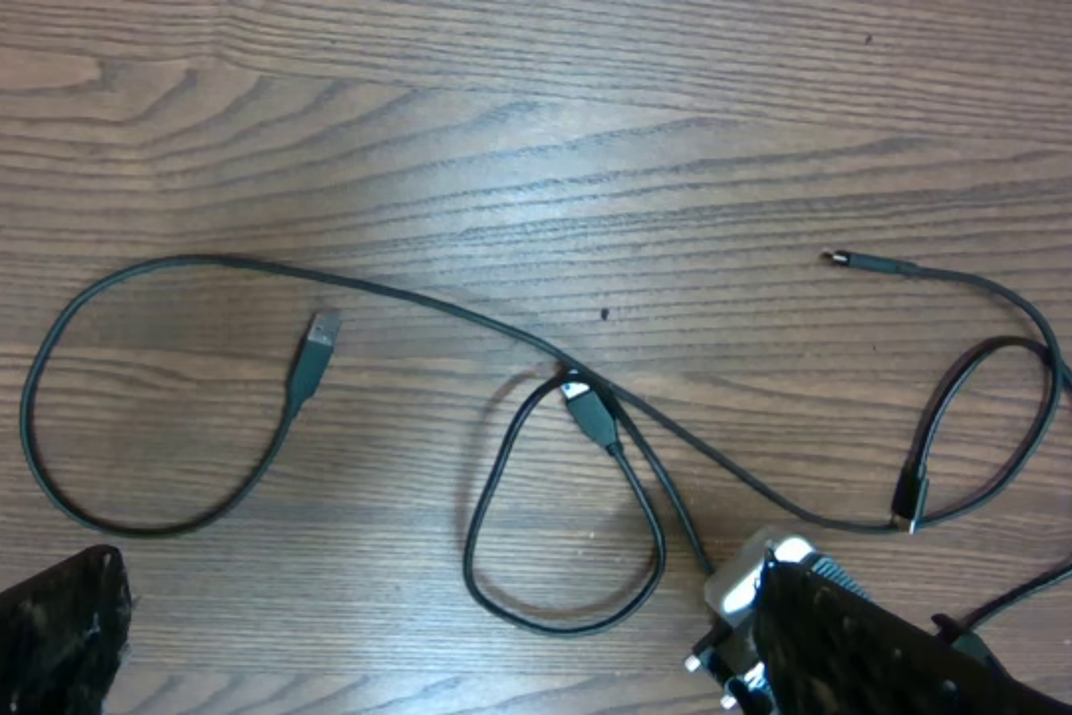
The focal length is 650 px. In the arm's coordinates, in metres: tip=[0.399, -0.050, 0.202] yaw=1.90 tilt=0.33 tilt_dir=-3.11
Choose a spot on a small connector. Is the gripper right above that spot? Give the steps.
Small connector: at (584, 404)
Where the gripper would land: (405, 367)
Gap right in the picture ≈ 0.083 m
Gap up in the picture ≈ -0.016 m
Picture right, in the arm's axes = (cos(yaw), sin(yaw)) = (cos(1.90), sin(1.90)) = (-0.323, 0.946)
Picture up, in the arm's axes = (-sin(yaw), cos(yaw)) = (-0.946, -0.323)
Move = gap right × picture right + gap up × picture up = 0.083 × (-0.323, 0.946) + (-0.016) × (-0.946, -0.323) = (-0.012, 0.084) m
Goal = tip + move = (0.399, -0.050) + (-0.012, 0.084) = (0.387, 0.034) m
Distance to move = √((-0.012)² + 0.084²) = 0.085 m
Lined up (within 0.02 m)? 0.085 ≥ 0.02, so no
